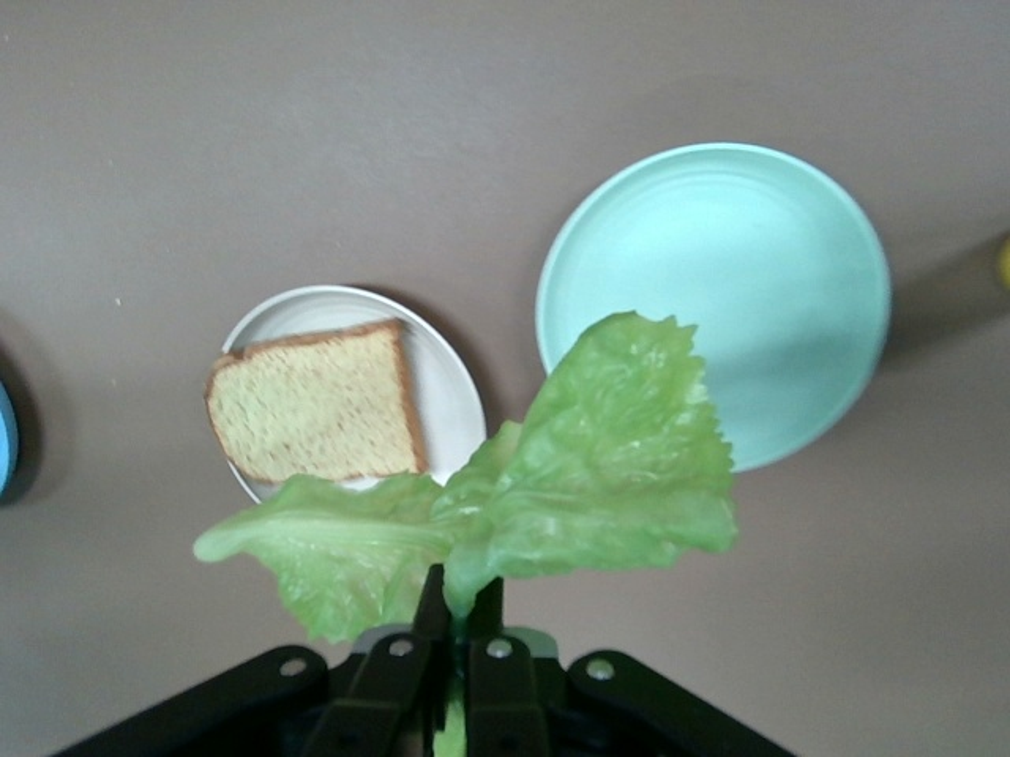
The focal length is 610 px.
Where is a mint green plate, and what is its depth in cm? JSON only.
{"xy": [734, 240], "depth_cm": 36.3}
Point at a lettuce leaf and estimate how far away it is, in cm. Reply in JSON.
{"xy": [611, 480], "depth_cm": 14.8}
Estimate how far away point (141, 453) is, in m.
0.491
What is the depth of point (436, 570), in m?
0.152
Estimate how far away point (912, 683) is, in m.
0.444
